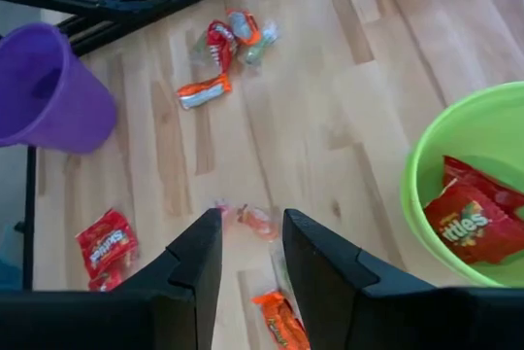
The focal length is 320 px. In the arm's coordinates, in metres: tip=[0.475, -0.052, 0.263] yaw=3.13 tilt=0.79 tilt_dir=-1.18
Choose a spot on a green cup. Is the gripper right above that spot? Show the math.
Green cup: pixel (485, 131)
Where the gripper would land: (329, 268)
Offset right in the image ~ 0.148 m
Offset up in the image ~ 0.108 m
Image right, in the arm's axes = (cos(yaw), sin(yaw)) = (cos(3.13), sin(3.13)) = (-1.000, 0.012)
Image up, in the arm's axes = (-sin(yaw), cos(yaw)) = (-0.012, -1.000)
Move = offset right * image right + offset up * image up = 0.148 * (-1.000, 0.012) + 0.108 * (-0.012, -1.000) = (-0.149, -0.106) m
Goal = tip + move = (0.475, -0.052) + (-0.149, -0.106) = (0.326, -0.158) m
Distance to move = sqrt((-0.149)**2 + (-0.106)**2) = 0.183 m
Lined up (within 0.02 m)? 0.183 >= 0.02, so no
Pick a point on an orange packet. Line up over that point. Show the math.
Orange packet: pixel (288, 335)
Where the gripper would land: (329, 268)
Offset right in the image ~ -0.045 m
Offset up in the image ~ -0.066 m
Image right, in the arm's axes = (cos(yaw), sin(yaw)) = (cos(3.13), sin(3.13)) = (-1.000, 0.012)
Image up, in the arm's axes = (-sin(yaw), cos(yaw)) = (-0.012, -1.000)
Move = offset right * image right + offset up * image up = -0.045 * (-1.000, 0.012) + (-0.066) * (-0.012, -1.000) = (0.046, 0.065) m
Goal = tip + move = (0.475, -0.052) + (0.046, 0.065) = (0.521, 0.013) m
Distance to move = sqrt(0.046**2 + 0.065**2) = 0.080 m
Lined up before the move (within 0.02 m)? 0.080 >= 0.02, so no
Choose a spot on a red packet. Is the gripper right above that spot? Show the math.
Red packet: pixel (108, 239)
Where the gripper would land: (329, 268)
Offset right in the image ~ -0.283 m
Offset up in the image ~ 0.042 m
Image right, in the arm's axes = (cos(yaw), sin(yaw)) = (cos(3.13), sin(3.13)) = (-1.000, 0.012)
Image up, in the arm's axes = (-sin(yaw), cos(yaw)) = (-0.012, -1.000)
Move = offset right * image right + offset up * image up = -0.283 * (-1.000, 0.012) + 0.042 * (-0.012, -1.000) = (0.282, -0.045) m
Goal = tip + move = (0.475, -0.052) + (0.282, -0.045) = (0.757, -0.097) m
Distance to move = sqrt(0.282**2 + (-0.045)**2) = 0.286 m
Lined up (within 0.02 m)? 0.286 >= 0.02, so no
